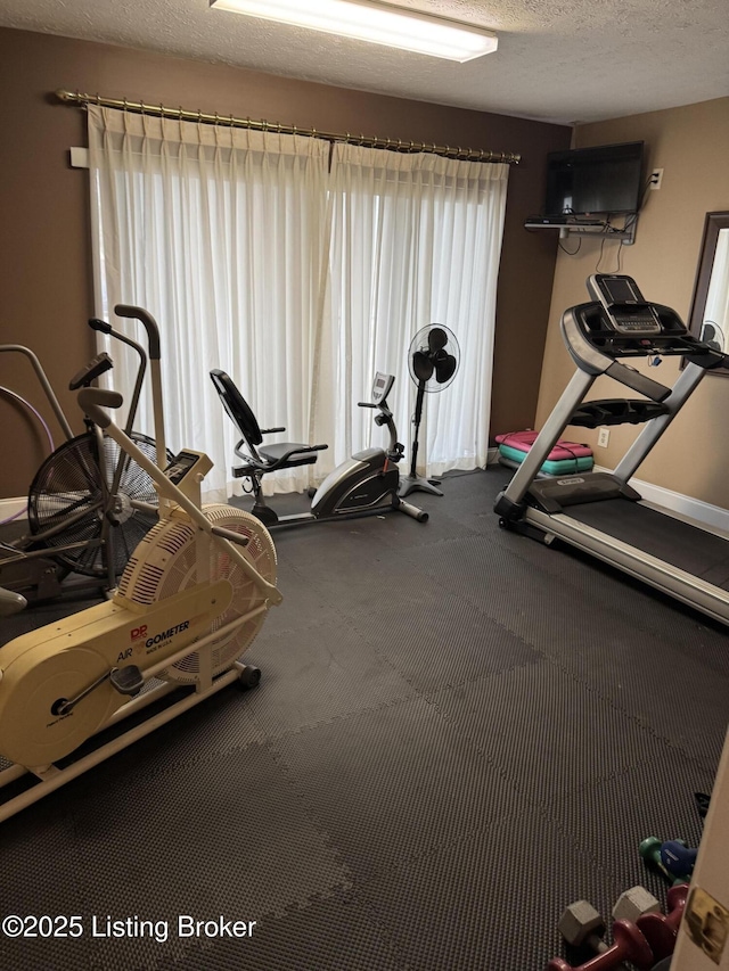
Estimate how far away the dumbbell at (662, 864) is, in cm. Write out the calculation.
Edge pixels: (638, 847), (690, 847)
Actual span ≈ 14.1 cm
Apparent span = 690 − 638 = 52 px
Focal length ≈ 660 px
Depth = focal length × actual span / apparent span = 660 × 14.1 / 52 = 179.0 cm
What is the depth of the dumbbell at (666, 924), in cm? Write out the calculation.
Edge pixels: (671, 888), (650, 970)
Actual span ≈ 18.3 cm
Apparent span = √((671 − 650)² + (970 − 888)²) = 85 px
Depth = focal length × actual span / apparent span = 660 × 18.3 / 85 = 142.1 cm
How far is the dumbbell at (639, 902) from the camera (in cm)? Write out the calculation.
Edge pixels: (612, 917), (657, 899)
Actual span ≈ 11.0 cm
Apparent span = √((657 − 612)² + (917 − 899)²) = 48 px
Depth = focal length × actual span / apparent span = 660 × 11.0 / 48 = 151.2 cm
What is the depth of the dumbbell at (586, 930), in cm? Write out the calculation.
Edge pixels: (583, 899), (583, 952)
Actual span ≈ 12.1 cm
Apparent span = 952 − 899 = 53 px
Depth = focal length × actual span / apparent span = 660 × 12.1 / 53 = 150.7 cm
